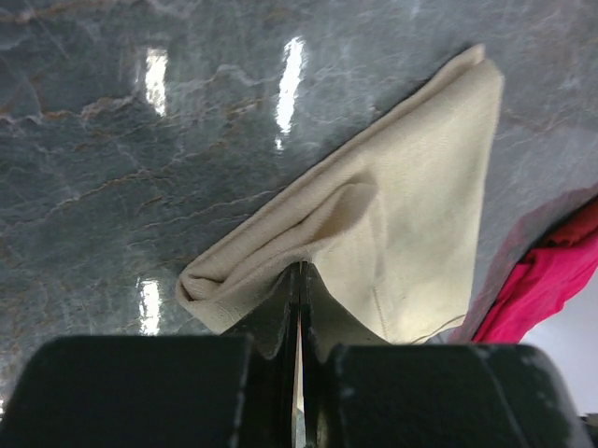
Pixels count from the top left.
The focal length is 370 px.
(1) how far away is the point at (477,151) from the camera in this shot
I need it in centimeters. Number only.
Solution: 17.5
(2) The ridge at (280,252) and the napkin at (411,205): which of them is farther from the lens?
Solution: napkin
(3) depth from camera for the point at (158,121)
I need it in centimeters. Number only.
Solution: 10.0
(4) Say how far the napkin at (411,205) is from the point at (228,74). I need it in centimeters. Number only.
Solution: 10.9
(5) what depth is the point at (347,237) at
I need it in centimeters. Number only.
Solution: 14.6
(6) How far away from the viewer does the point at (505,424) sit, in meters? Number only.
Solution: 0.029
